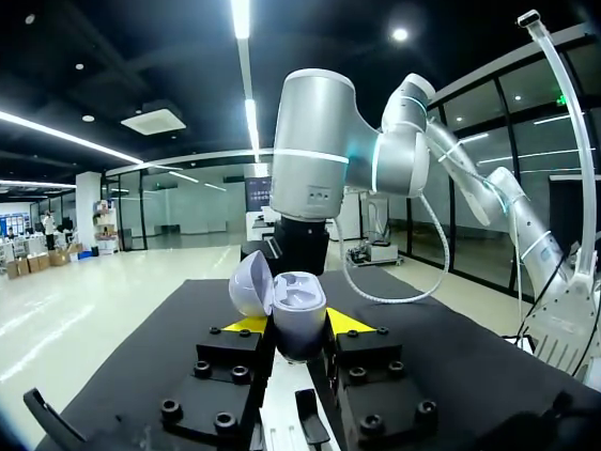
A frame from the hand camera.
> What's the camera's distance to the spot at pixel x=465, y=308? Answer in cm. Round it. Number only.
152
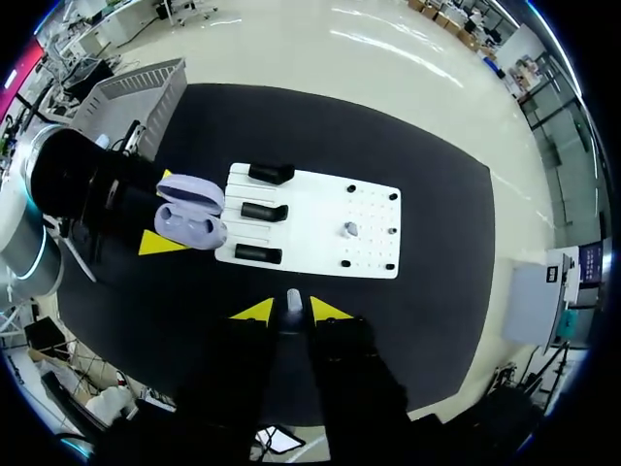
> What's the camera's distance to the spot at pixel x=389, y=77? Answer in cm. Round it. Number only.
29
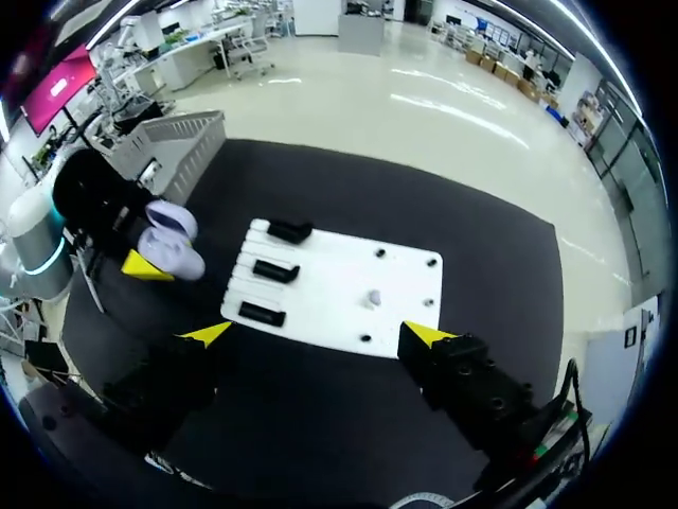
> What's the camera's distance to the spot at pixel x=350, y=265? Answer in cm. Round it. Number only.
31
